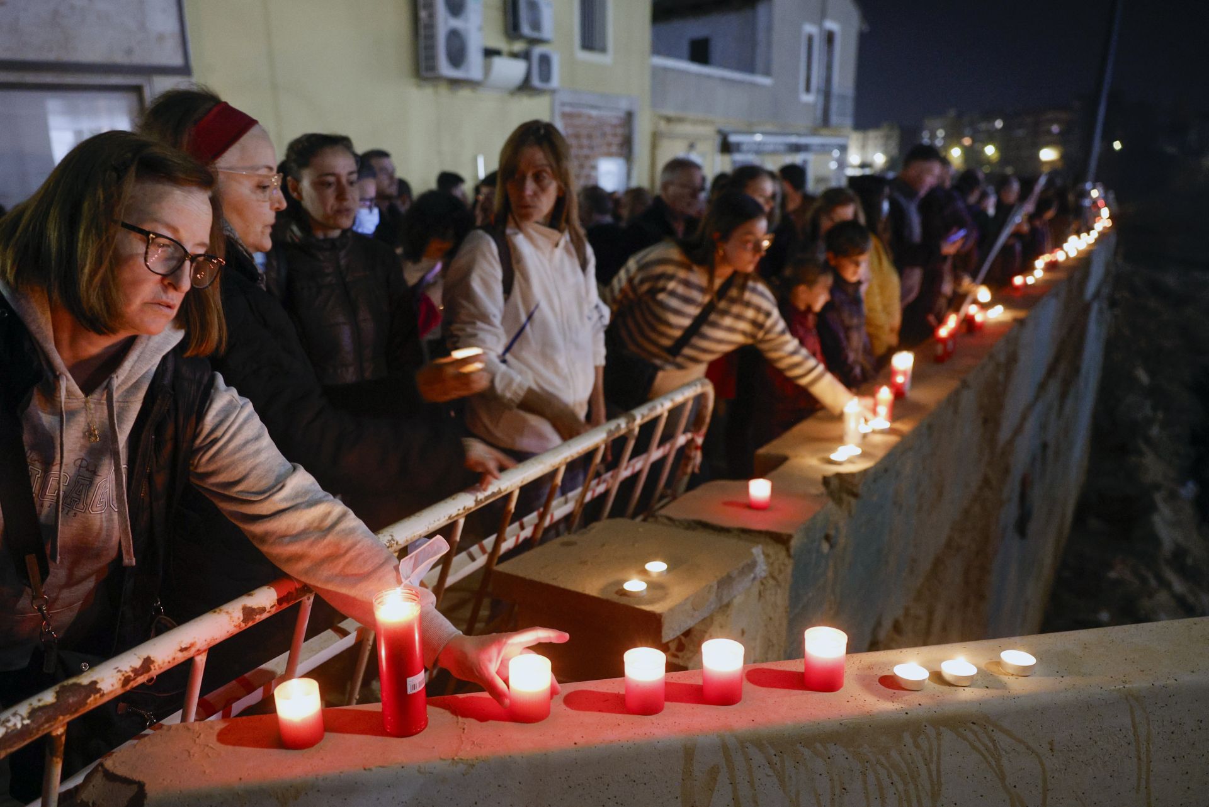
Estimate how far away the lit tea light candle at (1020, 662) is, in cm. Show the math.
Endpoints: (1000, 662), (1036, 662)
Physical size: about 8.4 cm
Apparent size = 1036 - 1000 = 36 px
Focal length: about 920 px
Depth = focal length * physical size / apparent size = 920 * 8.4 / 36 = 214.7 cm
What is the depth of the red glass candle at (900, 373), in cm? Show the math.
Endpoints: (903, 350), (900, 397)
Physical size: about 25.3 cm
Apparent size = sqrt((903 - 900)^2 + (397 - 350)^2) = 47 px
Depth = focal length * physical size / apparent size = 920 * 25.3 / 47 = 495.2 cm
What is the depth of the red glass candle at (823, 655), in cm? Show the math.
Endpoints: (826, 626), (823, 691)
Physical size: about 15.0 cm
Apparent size = sqrt((826 - 823)^2 + (691 - 626)^2) = 65 px
Depth = focal length * physical size / apparent size = 920 * 15.0 / 65 = 212.3 cm
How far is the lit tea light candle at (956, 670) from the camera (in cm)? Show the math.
Endpoints: (940, 672), (977, 672)
Physical size: about 8.3 cm
Apparent size = 977 - 940 = 37 px
Depth = focal length * physical size / apparent size = 920 * 8.3 / 37 = 206.4 cm
